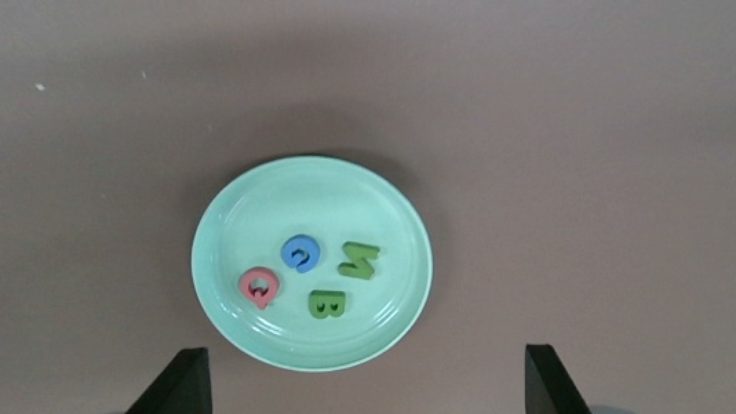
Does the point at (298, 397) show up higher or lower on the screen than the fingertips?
Lower.
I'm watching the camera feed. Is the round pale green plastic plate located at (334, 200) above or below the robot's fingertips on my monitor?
Above.
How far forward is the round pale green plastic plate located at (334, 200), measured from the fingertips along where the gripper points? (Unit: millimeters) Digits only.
286
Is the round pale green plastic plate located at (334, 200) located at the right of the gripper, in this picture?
No.
